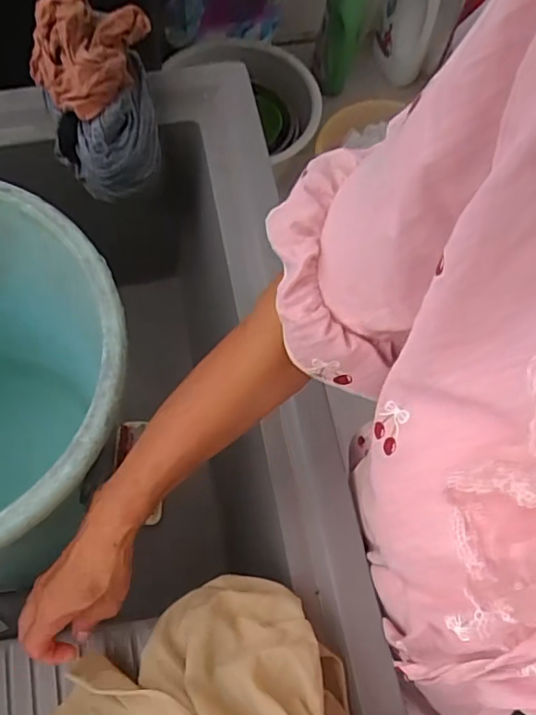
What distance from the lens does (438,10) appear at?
1.458 metres

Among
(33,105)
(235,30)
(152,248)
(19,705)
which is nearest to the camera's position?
(19,705)

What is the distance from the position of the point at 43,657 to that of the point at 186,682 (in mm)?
109

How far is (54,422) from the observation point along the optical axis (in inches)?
28.15

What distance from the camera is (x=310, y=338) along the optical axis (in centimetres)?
31.6

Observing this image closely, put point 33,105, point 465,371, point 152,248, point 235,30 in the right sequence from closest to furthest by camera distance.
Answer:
point 465,371, point 33,105, point 152,248, point 235,30

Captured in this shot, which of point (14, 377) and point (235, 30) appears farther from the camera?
point (235, 30)

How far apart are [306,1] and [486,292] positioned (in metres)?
1.390

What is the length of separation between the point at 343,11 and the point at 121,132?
3.988ft

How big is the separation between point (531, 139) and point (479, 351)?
0.263 feet

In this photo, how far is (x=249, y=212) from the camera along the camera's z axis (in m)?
0.607

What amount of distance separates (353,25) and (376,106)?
37.9 cm

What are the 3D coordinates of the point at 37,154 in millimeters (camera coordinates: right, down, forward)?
(-241, -198, 618)

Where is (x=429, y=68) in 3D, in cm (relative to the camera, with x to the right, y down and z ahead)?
(34.4, -61.9, 159.2)

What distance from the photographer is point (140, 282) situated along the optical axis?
78.4 cm

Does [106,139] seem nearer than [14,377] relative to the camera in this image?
Yes

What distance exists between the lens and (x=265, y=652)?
352 mm

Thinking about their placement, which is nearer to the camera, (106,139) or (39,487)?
(39,487)

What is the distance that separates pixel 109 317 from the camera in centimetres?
42.4

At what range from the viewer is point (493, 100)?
23.5 centimetres

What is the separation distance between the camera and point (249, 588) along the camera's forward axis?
1.296 ft

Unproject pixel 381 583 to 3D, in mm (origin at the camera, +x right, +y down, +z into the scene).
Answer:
(86, 173, 415)

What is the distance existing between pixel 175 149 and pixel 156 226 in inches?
3.73
